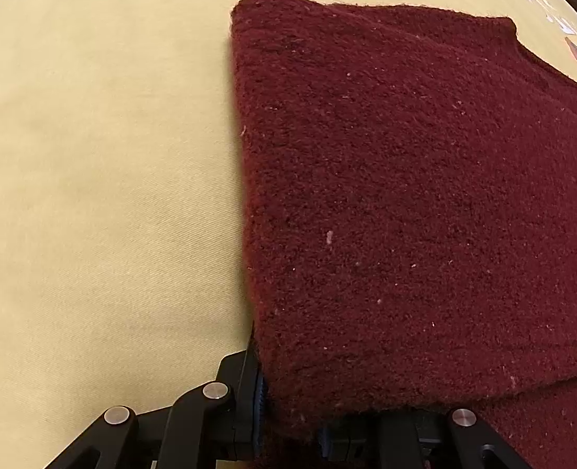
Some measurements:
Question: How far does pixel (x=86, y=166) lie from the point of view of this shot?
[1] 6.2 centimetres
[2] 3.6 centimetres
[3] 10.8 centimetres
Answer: [3] 10.8 centimetres

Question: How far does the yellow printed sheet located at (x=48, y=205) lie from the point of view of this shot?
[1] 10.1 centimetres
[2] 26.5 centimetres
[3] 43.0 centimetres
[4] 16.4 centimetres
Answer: [1] 10.1 centimetres

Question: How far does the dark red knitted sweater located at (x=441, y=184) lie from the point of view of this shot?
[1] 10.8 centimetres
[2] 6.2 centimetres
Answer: [1] 10.8 centimetres

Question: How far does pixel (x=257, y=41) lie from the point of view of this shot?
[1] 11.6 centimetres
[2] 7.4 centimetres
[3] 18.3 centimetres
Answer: [1] 11.6 centimetres

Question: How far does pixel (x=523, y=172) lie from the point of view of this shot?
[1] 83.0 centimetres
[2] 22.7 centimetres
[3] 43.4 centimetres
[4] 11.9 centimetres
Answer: [4] 11.9 centimetres

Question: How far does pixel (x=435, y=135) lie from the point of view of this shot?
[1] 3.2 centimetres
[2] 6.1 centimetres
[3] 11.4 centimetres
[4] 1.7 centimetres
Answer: [3] 11.4 centimetres

